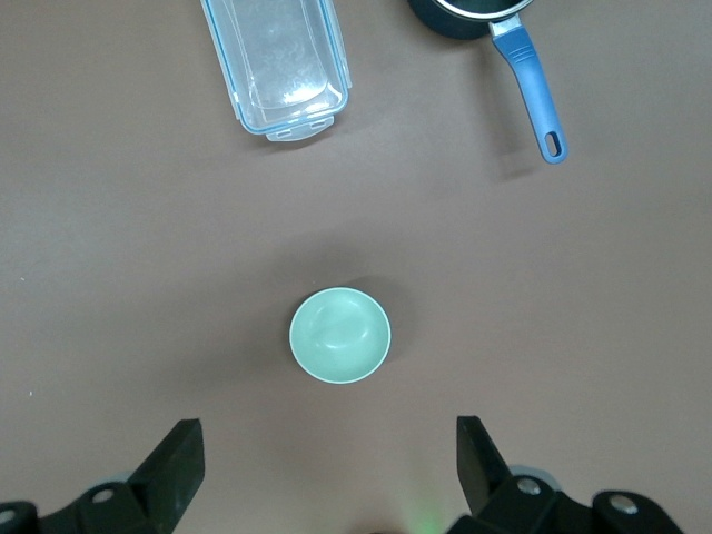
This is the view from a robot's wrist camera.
[request] Please determine how far apart the surface at (633, 57) and the surface at (600, 150) are. Reply in plain English.
[reply] The Euclidean distance from the surface at (633, 57) to the surface at (600, 150) measures 4.9 in.
[request] Compute the depth of the surface at (600, 150) in camera coordinates. Reply in plain English.
[reply] The range from the camera to the surface at (600, 150) is 23.1 in.
[request] is the surface at (8, 211) further away than 11 in from cam
[reply] yes
[request] Is the surface at (595, 211) out past 50 in from the camera?
[reply] no
[request] How much distance separates the camera from the surface at (207, 463)? Reply in plain English.
[reply] The distance between the lens and the surface at (207, 463) is 25.5 in.
[request] Estimate the real-world distance between the surface at (207, 463) and the surface at (586, 344). Reply in plain English.
[reply] The estimated distance from the surface at (586, 344) to the surface at (207, 463) is 23.5 in.
